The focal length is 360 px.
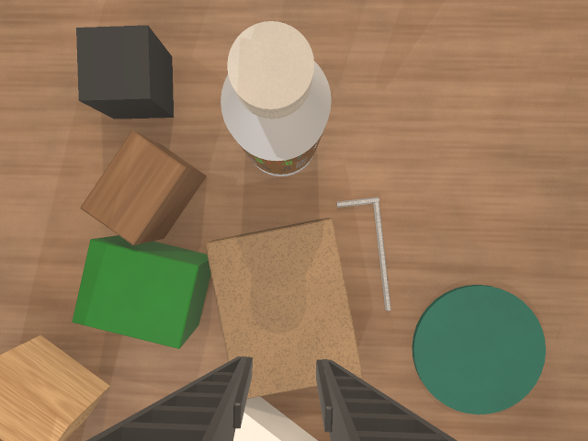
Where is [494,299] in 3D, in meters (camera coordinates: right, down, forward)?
(0.140, 0.055, 0.257)

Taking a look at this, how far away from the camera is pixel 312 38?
25.5cm

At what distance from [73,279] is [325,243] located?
186 mm

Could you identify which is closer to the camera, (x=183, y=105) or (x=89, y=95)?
(x=89, y=95)

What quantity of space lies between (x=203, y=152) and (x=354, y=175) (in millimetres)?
109

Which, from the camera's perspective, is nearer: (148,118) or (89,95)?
(89,95)

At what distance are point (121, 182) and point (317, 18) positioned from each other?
175mm

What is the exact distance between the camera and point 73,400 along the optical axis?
22.9 centimetres

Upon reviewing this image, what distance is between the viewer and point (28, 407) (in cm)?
21.1

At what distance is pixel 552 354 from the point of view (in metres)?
0.262

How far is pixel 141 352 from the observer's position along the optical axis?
26.0 centimetres

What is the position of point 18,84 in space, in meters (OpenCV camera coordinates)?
(-0.200, -0.098, 0.254)

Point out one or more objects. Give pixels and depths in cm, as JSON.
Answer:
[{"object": "coaster", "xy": [479, 349], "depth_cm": 25.7}, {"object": "bottle", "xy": [274, 94], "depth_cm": 12.4}, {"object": "hex key", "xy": [379, 241], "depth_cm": 25.5}, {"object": "box", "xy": [284, 303], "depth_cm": 22.7}, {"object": "block", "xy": [142, 290], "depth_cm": 21.2}]

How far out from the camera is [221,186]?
0.257 meters

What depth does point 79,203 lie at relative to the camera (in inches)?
10.10

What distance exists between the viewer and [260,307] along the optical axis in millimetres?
227

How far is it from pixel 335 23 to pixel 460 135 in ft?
0.389
